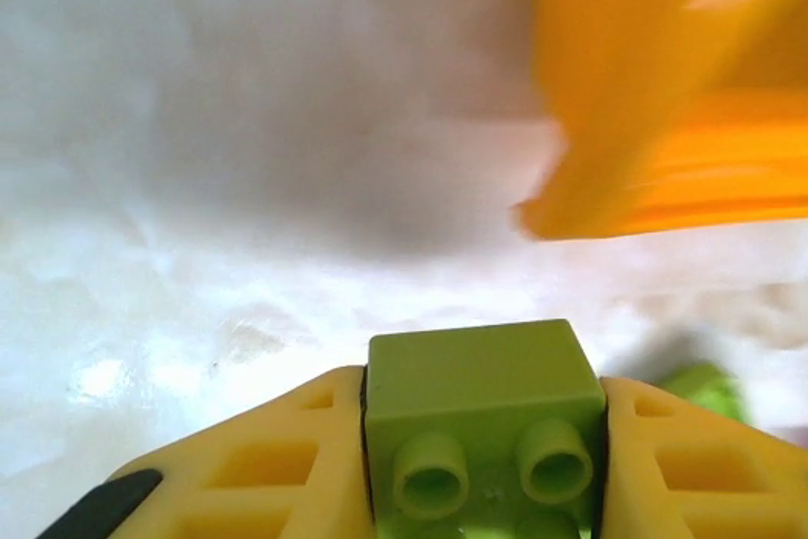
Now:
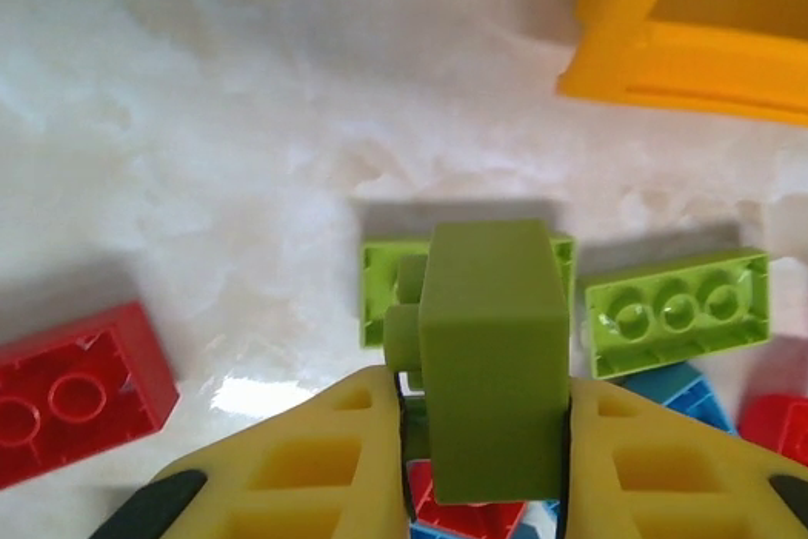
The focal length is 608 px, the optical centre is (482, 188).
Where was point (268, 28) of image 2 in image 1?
[83, 187]
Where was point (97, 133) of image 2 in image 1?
out of view
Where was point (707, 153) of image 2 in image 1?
[716, 236]
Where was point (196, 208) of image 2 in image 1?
[36, 436]
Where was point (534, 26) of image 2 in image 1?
[467, 117]
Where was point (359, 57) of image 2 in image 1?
[225, 203]
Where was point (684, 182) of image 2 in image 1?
[689, 277]
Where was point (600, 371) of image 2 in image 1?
hidden
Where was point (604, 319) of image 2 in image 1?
hidden
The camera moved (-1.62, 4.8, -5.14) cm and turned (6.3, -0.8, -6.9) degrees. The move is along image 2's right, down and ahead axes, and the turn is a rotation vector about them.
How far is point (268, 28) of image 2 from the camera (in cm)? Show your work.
Same point in image 1: (83, 187)
Lens distortion: small
Without the rotation = (83, 187) rotated by (-6.3, 0.8, 6.9) degrees = (93, 206)
Parallax in y = 206 - 28 = 178 px
Pixels from centre = 206 - 188 = 18 px
Depth = (focal length · move down - pixels from centre · move ahead) / parallax = (608 · 4.8 - 18 · (-5.14)) / 178 = (2918.4 - (-92.52)) / 178 = 3010.92 / 178 = 16.9 cm
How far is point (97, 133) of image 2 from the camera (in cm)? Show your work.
Same point in image 1: out of view, so can't triangulate
Estimated depth ≈ 16.4 cm
